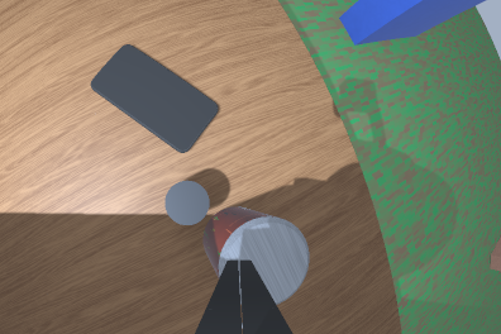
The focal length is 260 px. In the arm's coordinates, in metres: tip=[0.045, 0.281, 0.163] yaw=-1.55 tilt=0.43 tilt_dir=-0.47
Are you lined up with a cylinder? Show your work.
Cylinder: at (186, 203)
Going straight down, the gripper lands at: (200, 219)
Error right in the picture ~ -0.018 m
Error up in the picture ~ 0.022 m
Picture right, in the arm's axes = (cos(yaw), sin(yaw)) = (cos(-1.55), sin(-1.55)) = (0.021, -1.000)
Picture up, in the arm's axes = (-sin(yaw), cos(yaw)) = (1.000, 0.021)
Move = error right * picture right + error up * picture up = -0.018 * (0.021, -1.000) + 0.022 * (1.000, 0.021) = (0.022, 0.018) m
Target = tip + move = (0.045, 0.281) + (0.022, 0.018) = (0.067, 0.299) m
Length of the move = sqrt(0.022**2 + 0.018**2) = 0.028 m
Lined up (within 0.02 m)? 0.028 >= 0.02, so no
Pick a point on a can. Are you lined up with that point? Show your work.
Can: at (259, 246)
Going straight down, the gripper lands at: (200, 219)
Error right in the picture ~ 0.032 m
Error up in the picture ~ -0.007 m
Picture right, in the arm's axes = (cos(yaw), sin(yaw)) = (cos(-1.55), sin(-1.55)) = (0.021, -1.000)
Picture up, in the arm's axes = (-sin(yaw), cos(yaw)) = (1.000, 0.021)
Move = error right * picture right + error up * picture up = 0.032 * (0.021, -1.000) + (-0.007) * (1.000, 0.021) = (-0.006, -0.032) m
Target = tip + move = (0.045, 0.281) + (-0.006, -0.032) = (0.039, 0.249) m
Length of the move = sqrt((-0.006)**2 + (-0.032)**2) = 0.033 m
Lined up (within 0.02 m)? 0.033 >= 0.02, so no
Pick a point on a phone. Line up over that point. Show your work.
Phone: at (154, 98)
Going straight down, the gripper lands at: (200, 219)
Error right in the picture ~ -0.053 m
Error up in the picture ~ 0.133 m
Picture right, in the arm's axes = (cos(yaw), sin(yaw)) = (cos(-1.55), sin(-1.55)) = (0.021, -1.000)
Picture up, in the arm's axes = (-sin(yaw), cos(yaw)) = (1.000, 0.021)
Move = error right * picture right + error up * picture up = -0.053 * (0.021, -1.000) + 0.133 * (1.000, 0.021) = (0.132, 0.056) m
Target = tip + move = (0.045, 0.281) + (0.132, 0.056) = (0.177, 0.337) m
Length of the move = sqrt(0.132**2 + 0.056**2) = 0.143 m
Lined up before moving (within 0.02 m)? 0.143 >= 0.02, so no
